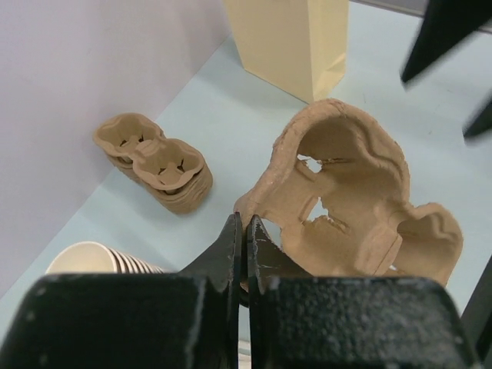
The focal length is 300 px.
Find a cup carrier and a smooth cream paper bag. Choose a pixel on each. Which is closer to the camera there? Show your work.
Cup carrier: pixel (361, 200), depth: about 18.5 cm
Smooth cream paper bag: pixel (296, 43), depth: about 51.8 cm
Compare the depths: 18.5 < 51.8
Answer: cup carrier
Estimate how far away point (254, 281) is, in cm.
7.3
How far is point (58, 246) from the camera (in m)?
0.63
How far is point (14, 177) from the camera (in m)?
0.52
